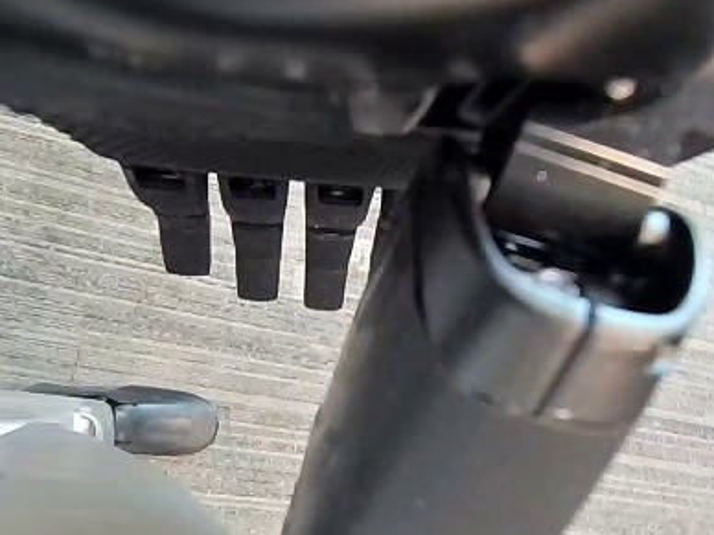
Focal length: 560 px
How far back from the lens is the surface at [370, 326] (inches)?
Close to 2.9 inches.
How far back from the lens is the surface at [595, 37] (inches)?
Close to 2.0 inches.
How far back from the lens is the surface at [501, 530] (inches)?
Close to 3.0 inches.
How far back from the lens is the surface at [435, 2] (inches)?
Close to 1.8 inches.
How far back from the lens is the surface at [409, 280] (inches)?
Close to 2.4 inches.
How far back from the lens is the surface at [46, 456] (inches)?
Close to 5.6 inches.
